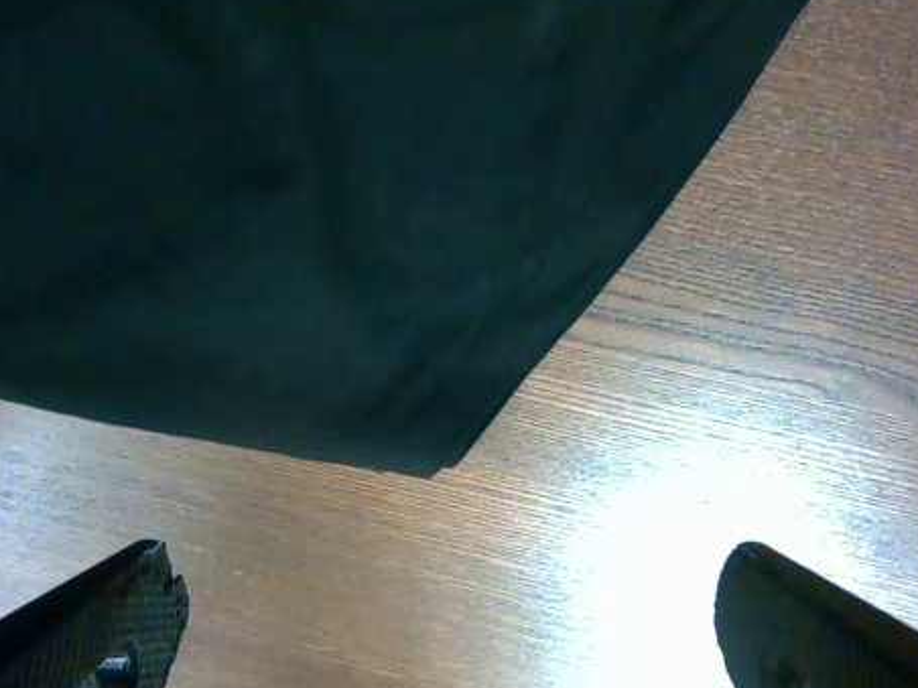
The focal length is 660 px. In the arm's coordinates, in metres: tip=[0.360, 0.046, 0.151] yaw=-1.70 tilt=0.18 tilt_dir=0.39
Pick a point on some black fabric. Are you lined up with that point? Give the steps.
Black fabric: at (224, 208)
Spot straight below the gripper: (485, 322)
Offset right in the image ≈ -0.094 m
Offset up in the image ≈ 0.039 m
Image right, in the arm's axes = (cos(yaw), sin(yaw)) = (cos(-1.70), sin(-1.70)) = (-0.129, -0.992)
Image up, in the arm's axes = (-sin(yaw), cos(yaw)) = (0.992, -0.129)
Move = offset right · image right + offset up · image up = -0.094 · (-0.129, -0.992) + 0.039 · (0.992, -0.129) = (0.051, 0.088) m
Target = tip + move = (0.360, 0.046) + (0.051, 0.088) = (0.411, 0.134) m
Distance to move = √(0.051² + 0.088²) = 0.102 m
Lined up (within 0.02 m)? 0.102 ≥ 0.02, so no
